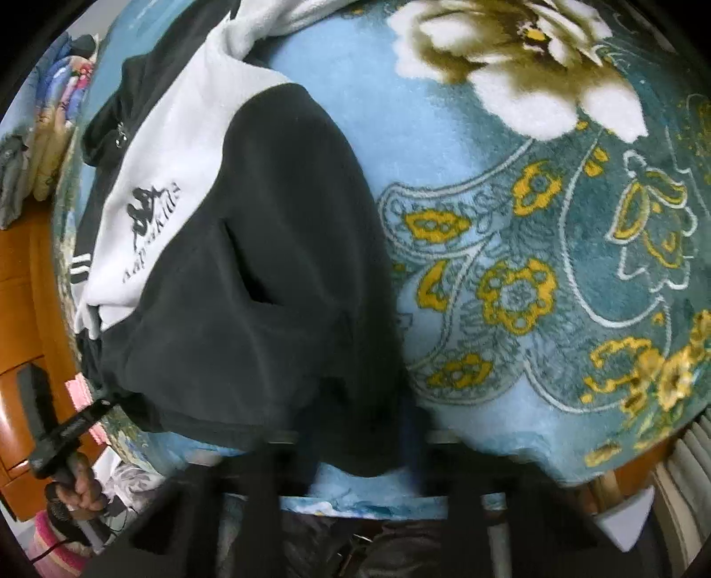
distance from camera to the spot at pixel (512, 110)? Tell me briefly.
Answer: Approximately 9.5 centimetres.
Estimate the camera's range to the spot at pixel (317, 251). Tell me briefly.
Answer: Depth: 11.5 centimetres.
What depth does the camera see the spot at pixel (512, 105) at? Tell me briefly.
Answer: Estimated at 9.4 centimetres.
